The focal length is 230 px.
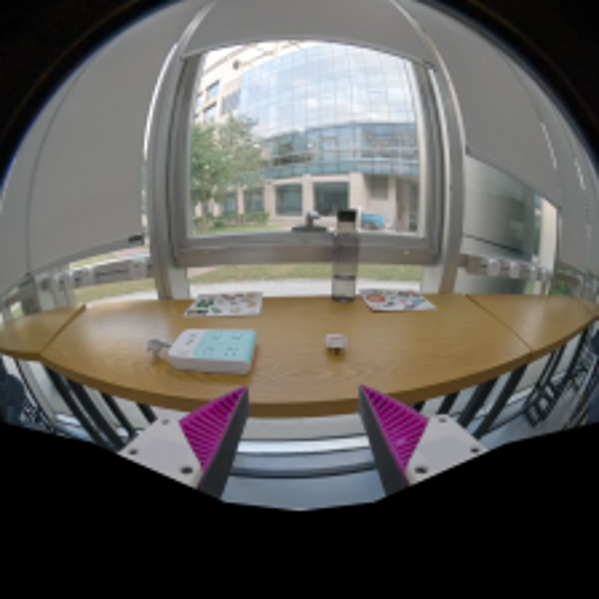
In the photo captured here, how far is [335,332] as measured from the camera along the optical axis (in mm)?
499

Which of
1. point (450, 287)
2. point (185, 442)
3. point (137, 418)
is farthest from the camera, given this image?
point (137, 418)

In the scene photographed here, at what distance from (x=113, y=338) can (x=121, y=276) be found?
12.41 inches

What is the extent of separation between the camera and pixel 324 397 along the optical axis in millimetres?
327

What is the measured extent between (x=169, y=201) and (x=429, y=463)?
0.806 meters

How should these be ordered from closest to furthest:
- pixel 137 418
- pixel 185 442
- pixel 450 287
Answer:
pixel 185 442, pixel 450 287, pixel 137 418

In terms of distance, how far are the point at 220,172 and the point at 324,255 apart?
441 mm

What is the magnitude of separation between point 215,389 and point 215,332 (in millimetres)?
130

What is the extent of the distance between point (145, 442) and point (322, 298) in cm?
62.3

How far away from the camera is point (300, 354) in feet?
1.409

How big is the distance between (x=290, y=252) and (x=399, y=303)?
36.1 cm

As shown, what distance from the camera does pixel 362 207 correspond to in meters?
0.713

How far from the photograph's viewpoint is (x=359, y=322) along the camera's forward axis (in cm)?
53.8

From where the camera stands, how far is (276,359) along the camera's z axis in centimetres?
41.4

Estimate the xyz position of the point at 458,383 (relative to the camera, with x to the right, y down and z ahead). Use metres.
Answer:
(0.291, 0.156, 0.334)

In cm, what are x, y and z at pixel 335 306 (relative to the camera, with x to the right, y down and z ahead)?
(9.5, 2.0, 62.4)

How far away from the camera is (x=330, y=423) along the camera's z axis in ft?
3.848

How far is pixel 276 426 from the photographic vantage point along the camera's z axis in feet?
3.815

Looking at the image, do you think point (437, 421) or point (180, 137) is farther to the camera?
point (180, 137)

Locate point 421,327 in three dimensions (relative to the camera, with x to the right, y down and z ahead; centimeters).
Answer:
(28.8, 6.8, 50.3)

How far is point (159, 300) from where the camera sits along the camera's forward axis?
66.6cm

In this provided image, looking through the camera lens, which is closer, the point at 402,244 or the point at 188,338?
the point at 188,338
